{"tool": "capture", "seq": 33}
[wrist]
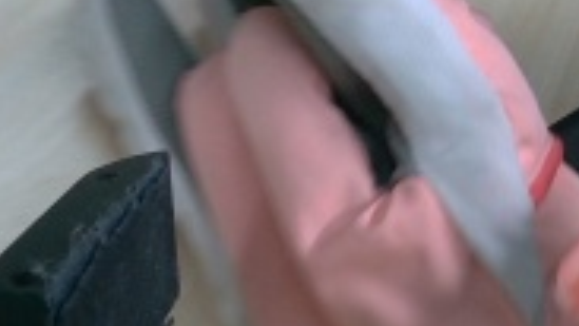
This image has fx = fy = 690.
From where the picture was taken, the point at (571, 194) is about 5in away.
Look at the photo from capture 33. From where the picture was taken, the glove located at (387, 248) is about 5in away.
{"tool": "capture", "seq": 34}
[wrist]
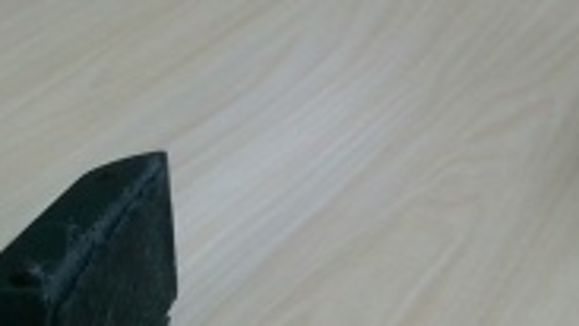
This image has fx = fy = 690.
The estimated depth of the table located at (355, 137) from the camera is 15in.
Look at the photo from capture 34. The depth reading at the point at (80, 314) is 3in.
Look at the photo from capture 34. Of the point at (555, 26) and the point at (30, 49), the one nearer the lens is the point at (30, 49).
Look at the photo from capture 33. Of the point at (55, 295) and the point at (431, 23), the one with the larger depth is the point at (431, 23).
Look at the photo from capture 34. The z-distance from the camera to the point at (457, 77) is 16in.
